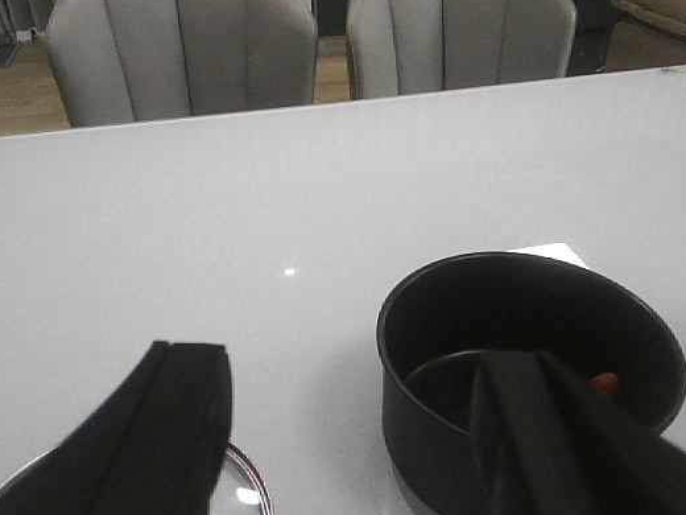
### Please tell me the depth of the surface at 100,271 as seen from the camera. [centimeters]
58.1

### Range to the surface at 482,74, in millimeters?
1366

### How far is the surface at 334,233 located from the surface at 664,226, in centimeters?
31.6

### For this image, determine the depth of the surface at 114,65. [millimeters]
1199

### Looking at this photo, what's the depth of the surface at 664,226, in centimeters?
61.8

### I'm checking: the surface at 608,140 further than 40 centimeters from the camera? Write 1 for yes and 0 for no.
1

